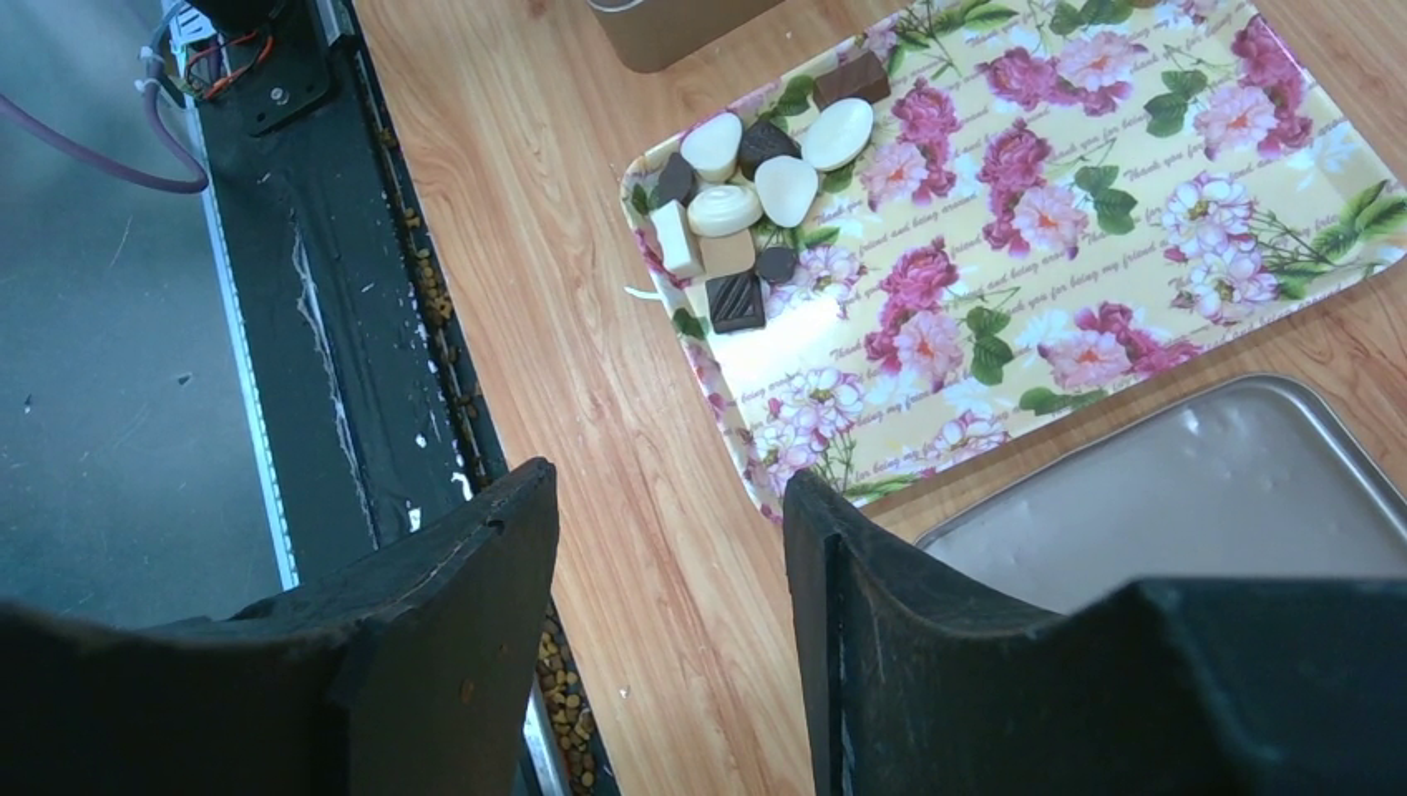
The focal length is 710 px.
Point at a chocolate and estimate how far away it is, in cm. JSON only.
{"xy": [861, 78], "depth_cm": 35.4}
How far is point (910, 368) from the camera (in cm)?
33.4
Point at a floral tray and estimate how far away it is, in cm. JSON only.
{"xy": [1115, 191], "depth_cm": 32.4}
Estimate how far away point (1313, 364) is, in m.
0.296
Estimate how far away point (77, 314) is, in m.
0.485
